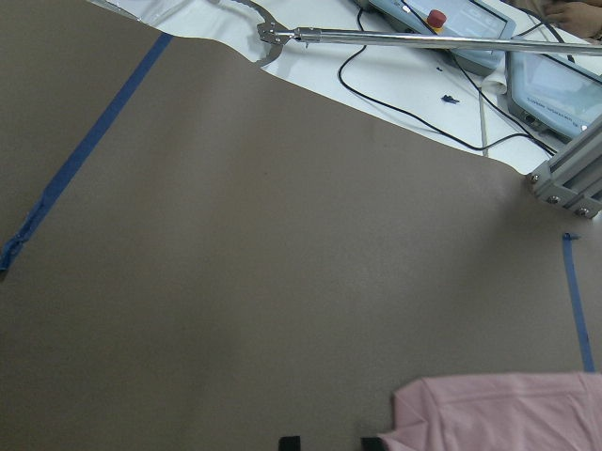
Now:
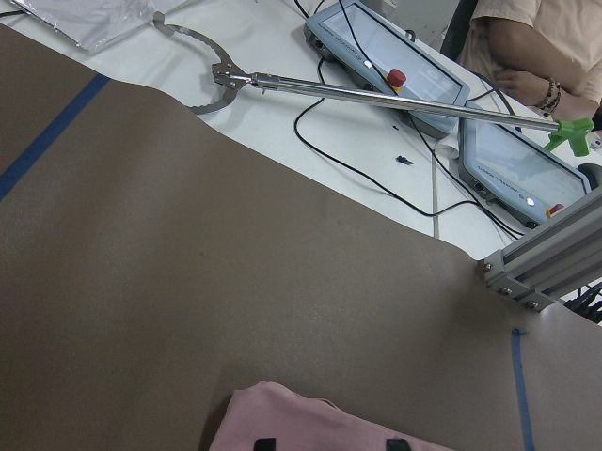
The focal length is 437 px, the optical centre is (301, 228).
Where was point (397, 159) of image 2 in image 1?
[443, 98]
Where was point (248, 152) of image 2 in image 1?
[298, 89]
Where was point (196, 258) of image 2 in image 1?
[262, 177]
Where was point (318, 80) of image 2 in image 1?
[358, 29]
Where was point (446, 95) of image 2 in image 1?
[490, 31]
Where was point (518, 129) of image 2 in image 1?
[570, 58]
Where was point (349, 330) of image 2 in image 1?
[402, 234]
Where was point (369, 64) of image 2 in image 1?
[407, 9]
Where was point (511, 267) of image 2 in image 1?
[557, 174]
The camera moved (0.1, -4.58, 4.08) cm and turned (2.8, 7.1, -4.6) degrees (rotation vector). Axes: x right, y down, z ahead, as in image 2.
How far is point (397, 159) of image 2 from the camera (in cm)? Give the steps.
Match in image 1: (443, 98)
Lens distortion: small
Corrected for the turn = (443, 98) rotated by (-2.8, -7.1, 4.6) degrees = (392, 134)
Shift in y = 134 − 159 = -25 px
Pixels from centre = 134 − 228 = -94 px
Depth = (focal length × move down − pixels from centre × move ahead) / shift = (437 × (-4.58) − (-94) × 4.08) / (-25) = (-2001.46 − (-383.52)) / (-25) = -1617.94 / (-25) = 64.7 cm
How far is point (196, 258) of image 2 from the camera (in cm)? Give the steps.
Match in image 1: (262, 177)
Lens distortion: small
Corrected for the turn = (262, 177) rotated by (-2.8, -7.1, 4.6) degrees = (210, 193)
Shift in y = 193 − 258 = -65 px
Pixels from centre = 193 − 228 = -35 px
Depth = (focal length × move down − pixels from centre × move ahead) / shift = (437 × (-4.58) − (-35) × 4.08) / (-65) = (-2001.46 − (-142.8)) / (-65) = -1858.66 / (-65) = 28.6 cm
